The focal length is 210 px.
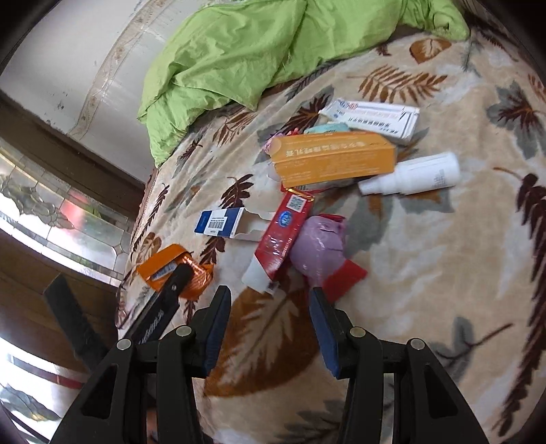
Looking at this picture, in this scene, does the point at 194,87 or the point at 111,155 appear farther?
the point at 111,155

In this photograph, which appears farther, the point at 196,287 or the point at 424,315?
the point at 196,287

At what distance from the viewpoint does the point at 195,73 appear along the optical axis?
36.4cm

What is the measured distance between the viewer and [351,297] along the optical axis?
154mm

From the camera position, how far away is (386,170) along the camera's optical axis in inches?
5.96

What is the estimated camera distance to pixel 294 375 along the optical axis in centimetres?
14.7

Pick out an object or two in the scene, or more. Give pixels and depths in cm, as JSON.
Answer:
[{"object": "white box", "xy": [375, 116], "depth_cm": 19.1}, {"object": "pink crumpled bag", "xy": [317, 249], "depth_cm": 15.4}, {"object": "white bottle", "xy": [416, 174], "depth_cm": 13.8}, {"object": "orange bag", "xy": [199, 280], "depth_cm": 21.3}, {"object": "red packet", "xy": [283, 232], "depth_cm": 16.3}, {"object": "orange box", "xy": [334, 157], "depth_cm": 15.1}]

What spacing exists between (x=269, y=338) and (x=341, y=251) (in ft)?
0.336

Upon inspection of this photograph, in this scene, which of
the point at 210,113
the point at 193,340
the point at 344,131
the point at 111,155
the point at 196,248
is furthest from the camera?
the point at 111,155

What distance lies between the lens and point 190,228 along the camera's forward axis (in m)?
0.345

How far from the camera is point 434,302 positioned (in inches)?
4.35

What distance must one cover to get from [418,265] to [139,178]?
1.242m

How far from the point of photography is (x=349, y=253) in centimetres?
17.4

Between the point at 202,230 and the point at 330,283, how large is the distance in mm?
186

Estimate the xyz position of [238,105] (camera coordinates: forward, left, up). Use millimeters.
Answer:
(464, 80, 338)

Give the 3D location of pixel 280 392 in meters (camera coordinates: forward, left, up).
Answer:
(0.144, -0.010, -0.136)

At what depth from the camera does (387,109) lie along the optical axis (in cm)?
18.2

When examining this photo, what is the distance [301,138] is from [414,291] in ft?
0.530
